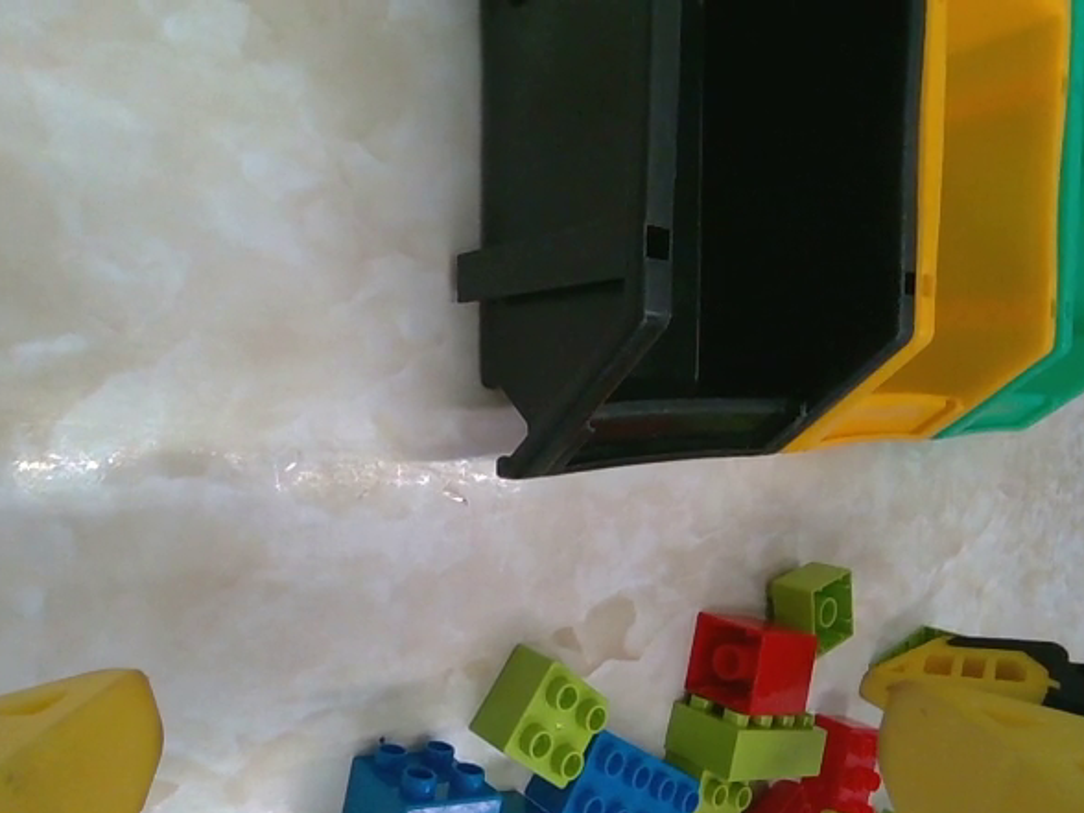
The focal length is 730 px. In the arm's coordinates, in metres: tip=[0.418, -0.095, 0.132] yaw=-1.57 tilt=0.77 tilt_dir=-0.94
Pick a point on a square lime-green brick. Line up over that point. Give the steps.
Square lime-green brick: pixel (539, 714)
Going straight down, the gripper lands at: (237, 569)
Offset right in the picture ≈ 0.084 m
Offset up in the picture ≈ -0.051 m
Picture right, in the arm's axes = (cos(yaw), sin(yaw)) = (cos(-1.57), sin(-1.57)) = (0.001, -1.000)
Picture up, in the arm's axes = (-sin(yaw), cos(yaw)) = (1.000, 0.001)
Move = offset right × picture right + offset up × picture up = 0.084 × (0.001, -1.000) + (-0.051) × (1.000, 0.001) = (-0.051, -0.084) m
Target = tip + move = (0.418, -0.095) + (-0.051, -0.084) = (0.367, -0.179) m
Length of the move = √((-0.051)² + (-0.084)²) = 0.098 m
Lined up before moving (within 0.02 m)? 0.098 ≥ 0.02, so no
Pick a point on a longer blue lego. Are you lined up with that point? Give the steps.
Longer blue lego: pixel (421, 812)
Going straight down, the gripper lands at: (237, 569)
Offset right in the picture ≈ 0.036 m
Offset up in the picture ≈ -0.061 m
Picture right, in the arm's axes = (cos(yaw), sin(yaw)) = (cos(-1.57), sin(-1.57)) = (0.001, -1.000)
Picture up, in the arm's axes = (-sin(yaw), cos(yaw)) = (1.000, 0.001)
Move = offset right × picture right + offset up × picture up = 0.036 × (0.001, -1.000) + (-0.061) × (1.000, 0.001) = (-0.061, -0.036) m
Target = tip + move = (0.418, -0.095) + (-0.061, -0.036) = (0.357, -0.131) m
Length of the move = √((-0.061)² + (-0.036)²) = 0.071 m
Lined up (within 0.02 m)? 0.071 ≥ 0.02, so no
